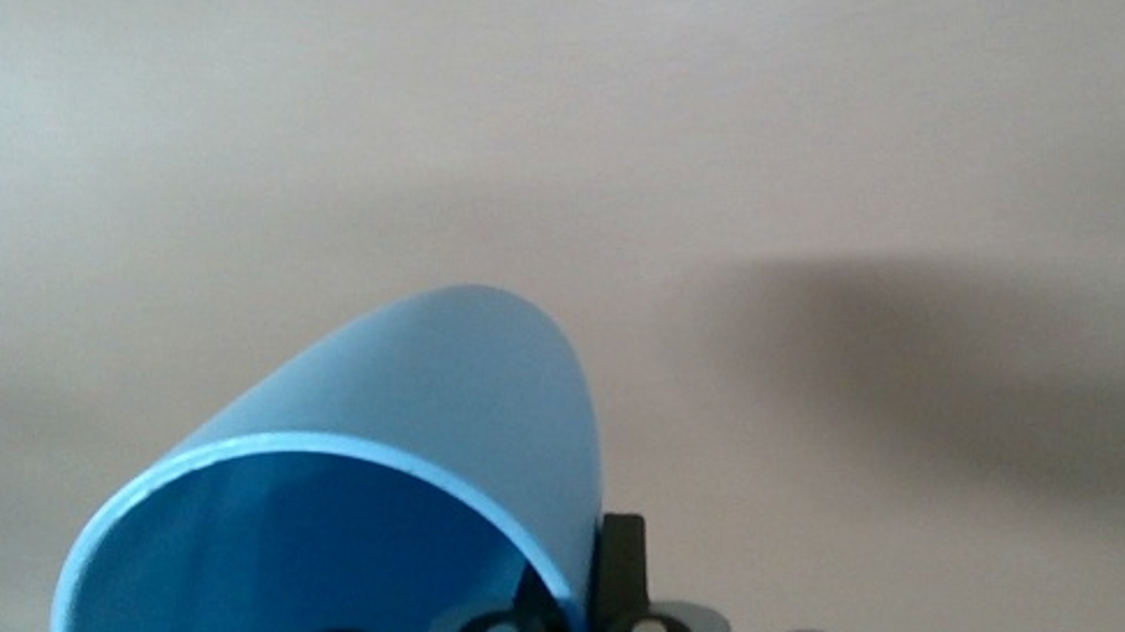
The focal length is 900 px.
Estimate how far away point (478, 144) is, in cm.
36.0
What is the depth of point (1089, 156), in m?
0.267
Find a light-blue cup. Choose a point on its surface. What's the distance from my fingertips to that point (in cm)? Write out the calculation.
Where the fingertips would meet: at (599, 568), depth ≈ 16.4 cm
Light-blue cup: at (378, 491), depth ≈ 19.5 cm
Forward = object depth - fingertip depth = 19.5 - 16.4 = 3.1 cm
Right of the fingertips ≈ -5.0 cm
Down from the fingertips ≈ -0.5 cm
Straight-line distance = sqrt(forward^2 + right^2 + down^2) = sqrt(3.1^2 + (-5.0)^2 + (-0.5)^2) = 5.9 cm
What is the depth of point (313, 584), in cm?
16.9
